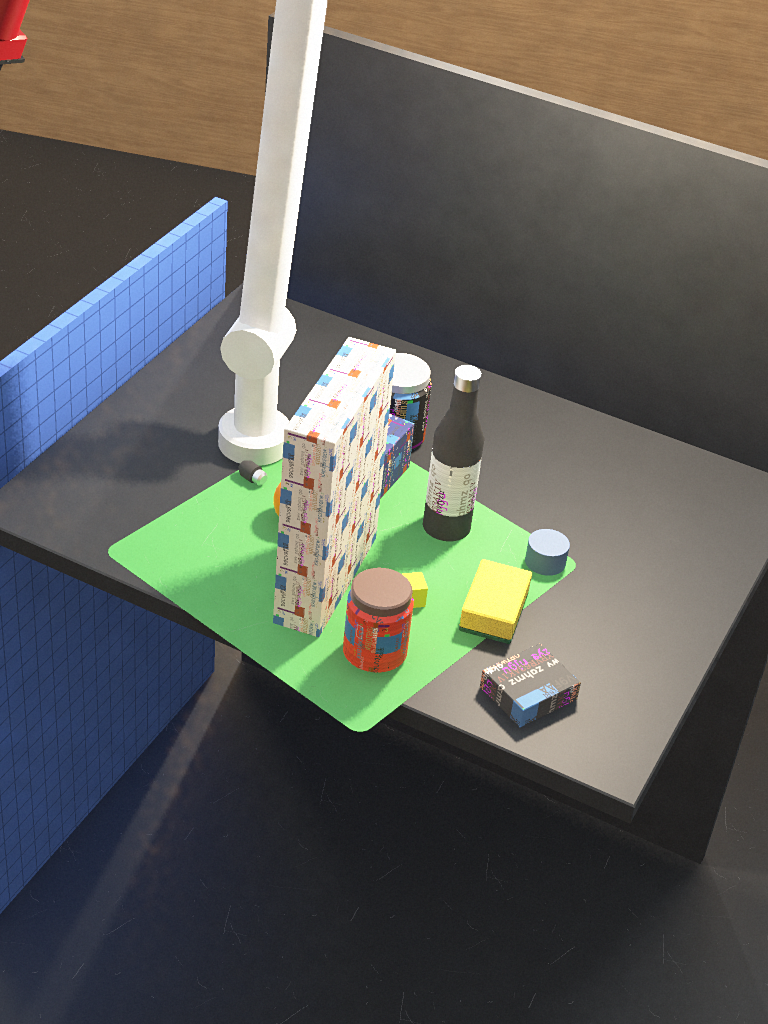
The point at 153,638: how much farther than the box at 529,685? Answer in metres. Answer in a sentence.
With the box at 529,685 set to zero depth, the point at 153,638 sits at 0.89 m.

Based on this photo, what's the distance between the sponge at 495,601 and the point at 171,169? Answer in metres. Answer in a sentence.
The 3D distance between the sponge at 495,601 and the point at 171,169 comes to 2.75 m.

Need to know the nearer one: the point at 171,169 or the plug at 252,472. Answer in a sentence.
Of the two, the point at 171,169 and the plug at 252,472, the one nearest the camera is the plug at 252,472.

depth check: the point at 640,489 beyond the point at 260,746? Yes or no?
no

